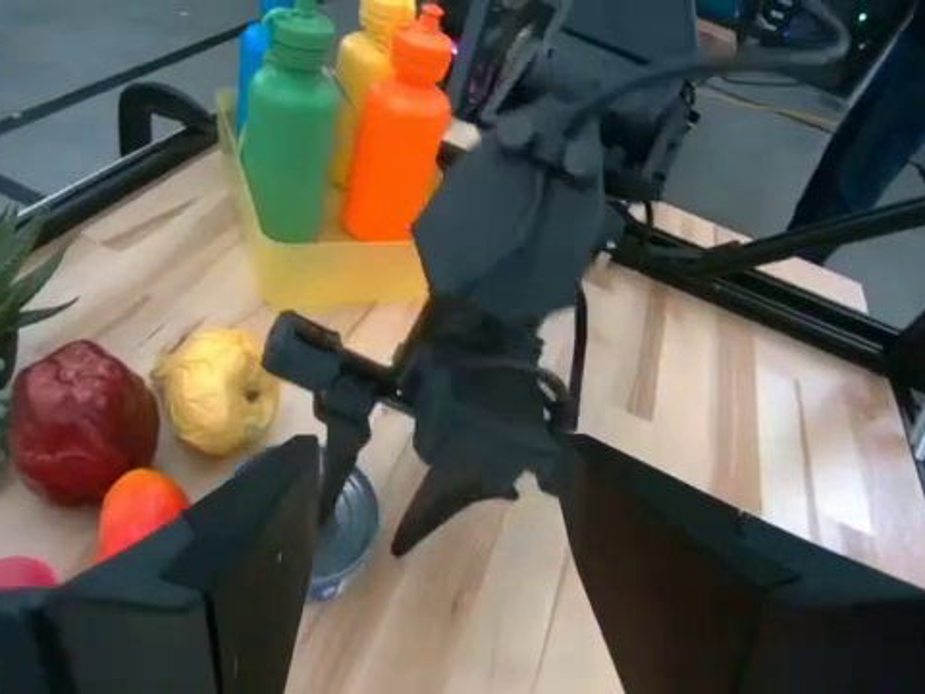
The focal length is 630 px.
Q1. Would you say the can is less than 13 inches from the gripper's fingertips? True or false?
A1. true

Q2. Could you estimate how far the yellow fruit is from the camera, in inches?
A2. 13.9 inches

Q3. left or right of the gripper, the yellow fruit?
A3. left

